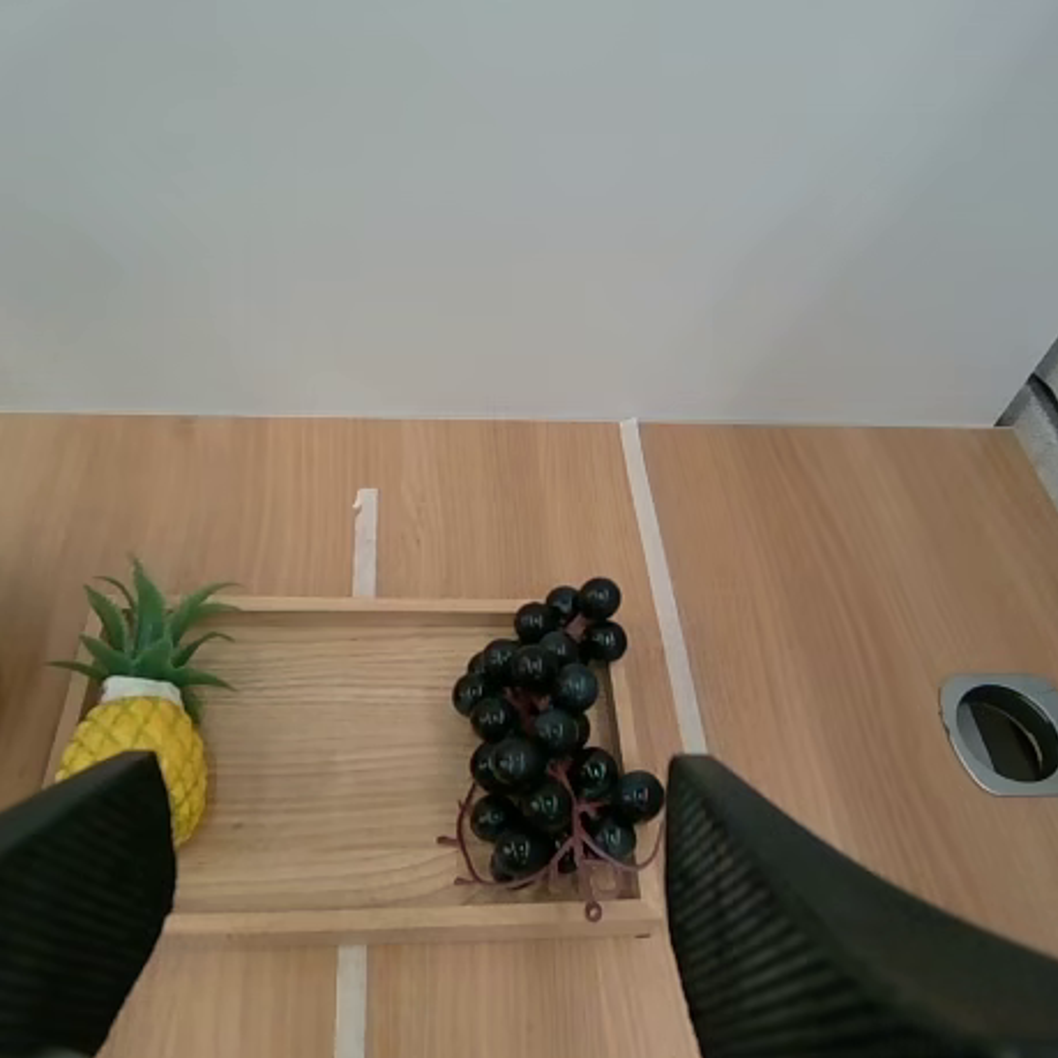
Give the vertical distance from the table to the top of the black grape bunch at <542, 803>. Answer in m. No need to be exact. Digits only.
0.07
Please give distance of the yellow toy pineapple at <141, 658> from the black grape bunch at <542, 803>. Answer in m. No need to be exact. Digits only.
0.18
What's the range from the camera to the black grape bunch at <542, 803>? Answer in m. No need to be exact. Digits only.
0.36
